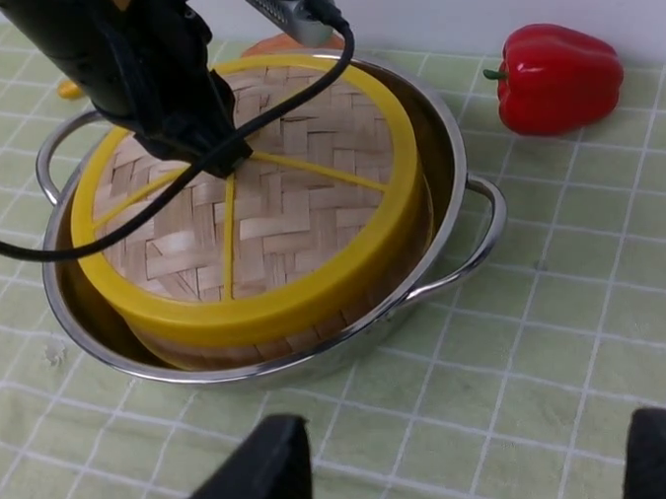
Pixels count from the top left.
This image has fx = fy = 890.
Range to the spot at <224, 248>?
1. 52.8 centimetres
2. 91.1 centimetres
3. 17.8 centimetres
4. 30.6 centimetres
1.
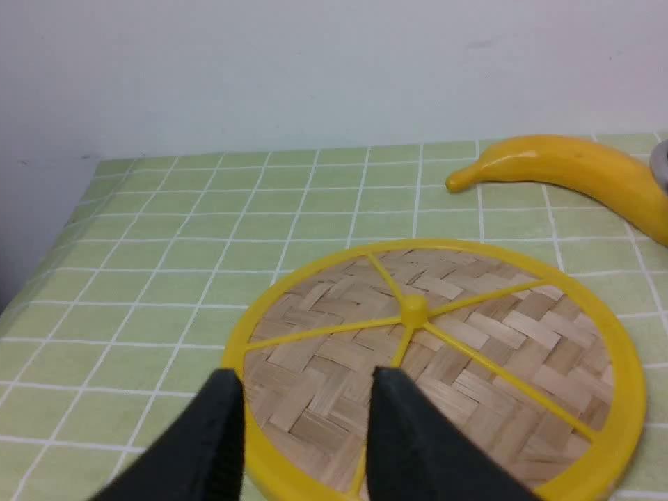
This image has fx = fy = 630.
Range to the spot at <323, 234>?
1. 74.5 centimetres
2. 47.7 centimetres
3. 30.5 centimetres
2.
